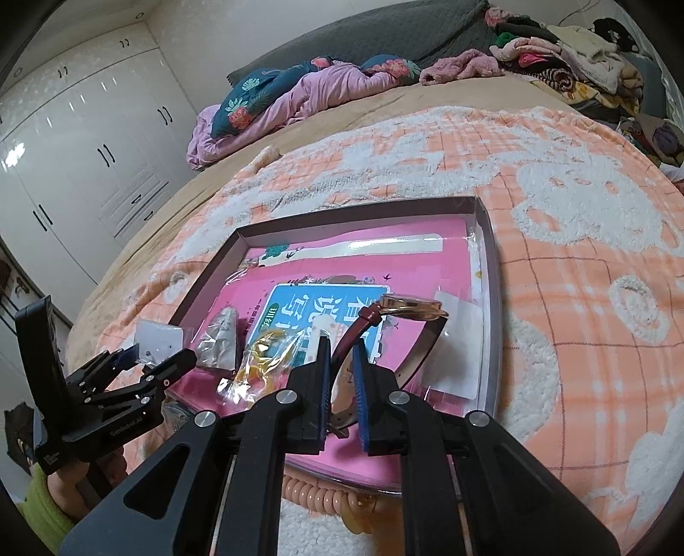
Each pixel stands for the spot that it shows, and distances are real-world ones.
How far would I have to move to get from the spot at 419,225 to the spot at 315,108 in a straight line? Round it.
50 inches

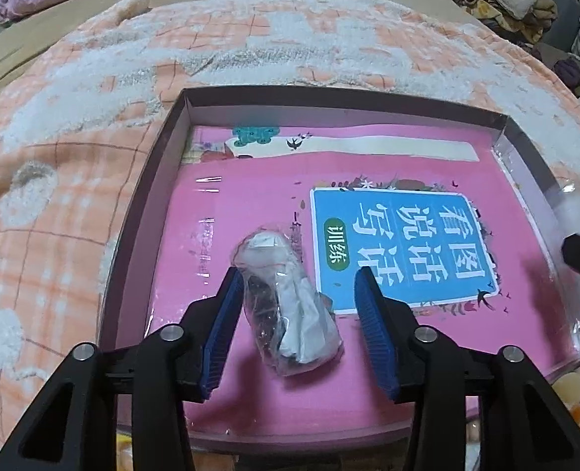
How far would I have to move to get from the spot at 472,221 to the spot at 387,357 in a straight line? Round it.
7 inches

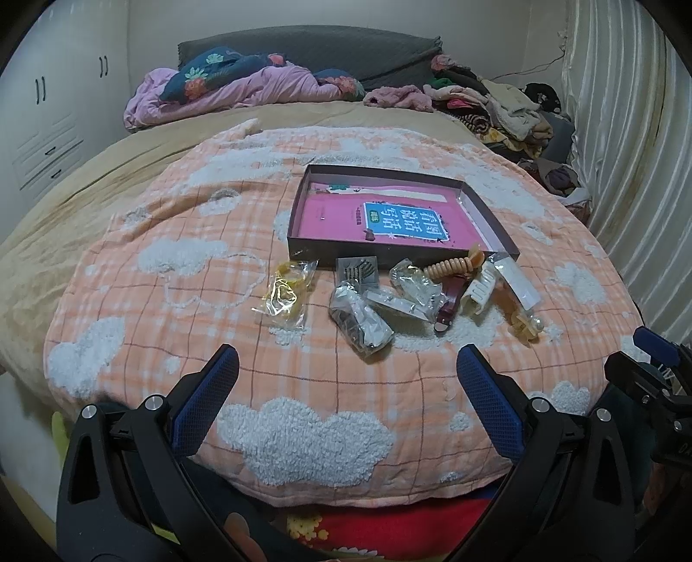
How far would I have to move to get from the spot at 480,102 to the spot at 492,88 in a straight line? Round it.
14 inches

